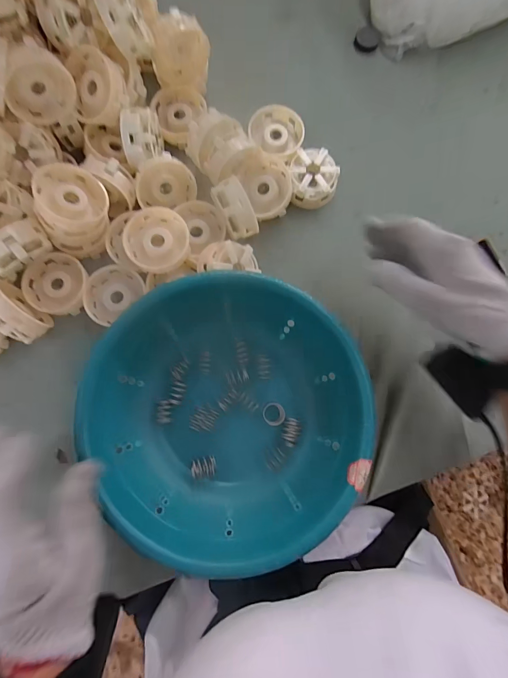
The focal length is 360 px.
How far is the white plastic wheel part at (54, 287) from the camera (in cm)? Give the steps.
Edges: (20, 282), (86, 282)
True span ≈ 7.4 cm
Span in the image = 86 - 20 = 66 px
Distance = focal length * true span / span in the image = 360 * 7.4 / 66 = 40.4 cm
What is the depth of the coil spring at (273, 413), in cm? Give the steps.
Edges: (273, 402), (274, 426)
True span ≈ 2.7 cm
Span in the image = sqrt((274 - 273)^2 + (426 - 402)^2) = 24 px
Distance = focal length * true span / span in the image = 360 * 2.7 / 24 = 40.5 cm
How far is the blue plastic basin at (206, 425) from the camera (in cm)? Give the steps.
Edges: (224, 271), (224, 579)
True span ≈ 31.1 cm
Span in the image = 579 - 271 = 308 px
Distance = focal length * true span / span in the image = 360 * 31.1 / 308 = 36.4 cm
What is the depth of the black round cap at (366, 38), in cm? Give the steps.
Edges: (366, 25), (366, 53)
True span ≈ 3.9 cm
Span in the image = 53 - 25 = 28 px
Distance = focal length * true span / span in the image = 360 * 3.9 / 28 = 50.1 cm
